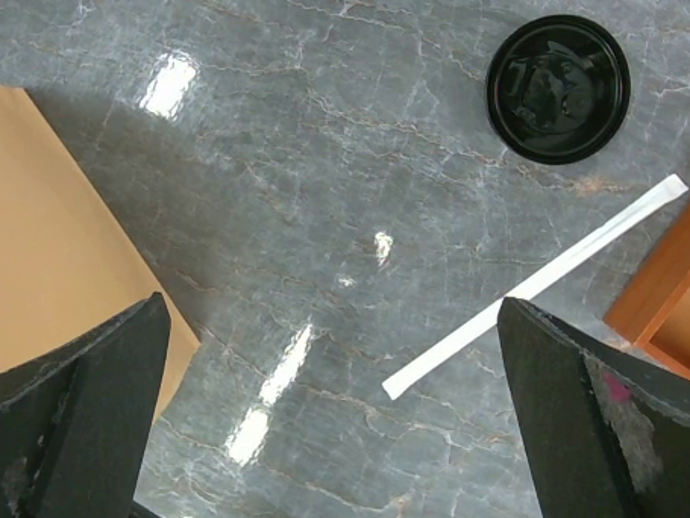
Which is closest to the camera between point (175, 59) and point (100, 506)?
Point (100, 506), by the look of it.

Could you tell me how far apart point (363, 67) and point (640, 485) really are in inches?
Somewhere around 13.2 inches.

how much further is point (363, 67) than point (38, 506) from the cam
Use inches.
I'd say 11.5 inches.

From the camera, how far is point (323, 100) in inches?
Somewhere near 15.1 inches.

I want to know how far point (660, 258) is from the camera. Use inches.
Close to 15.2 inches.

Point (640, 485) is how far from the camera in inches?
I'd estimate 3.3 inches.

Between point (175, 59) and point (38, 506), what's the distance in inches?
Best guess: 13.5 inches.

